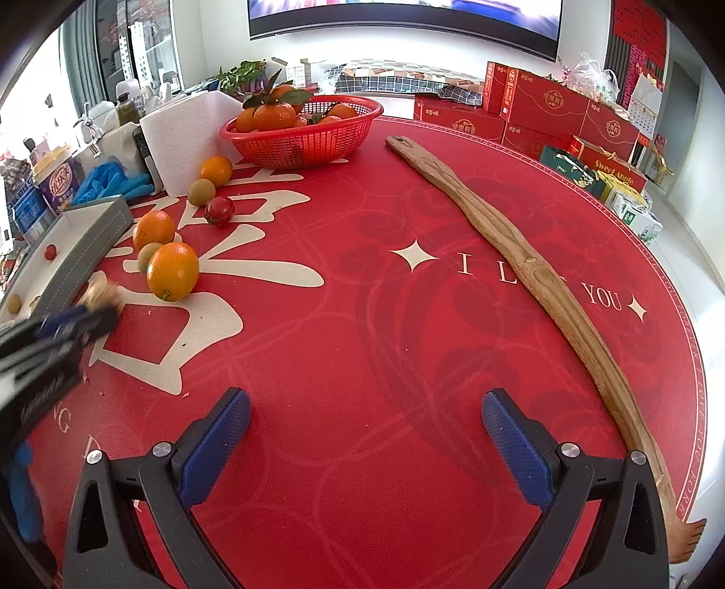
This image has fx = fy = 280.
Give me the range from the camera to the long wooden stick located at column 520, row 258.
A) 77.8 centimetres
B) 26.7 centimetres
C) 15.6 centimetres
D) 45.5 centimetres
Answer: C
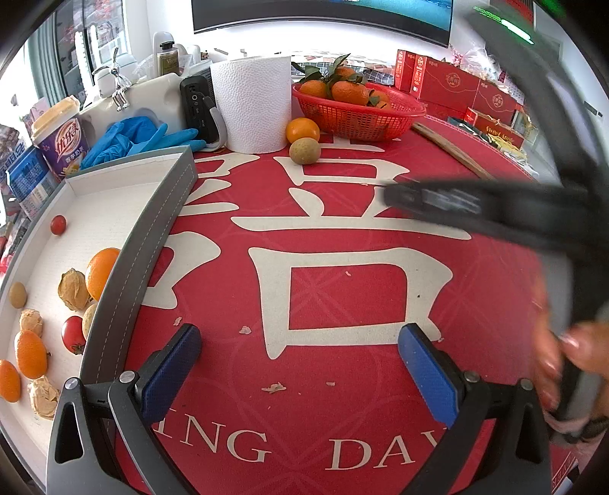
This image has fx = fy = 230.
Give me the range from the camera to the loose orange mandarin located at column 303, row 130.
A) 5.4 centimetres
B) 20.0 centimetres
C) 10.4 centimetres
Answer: B
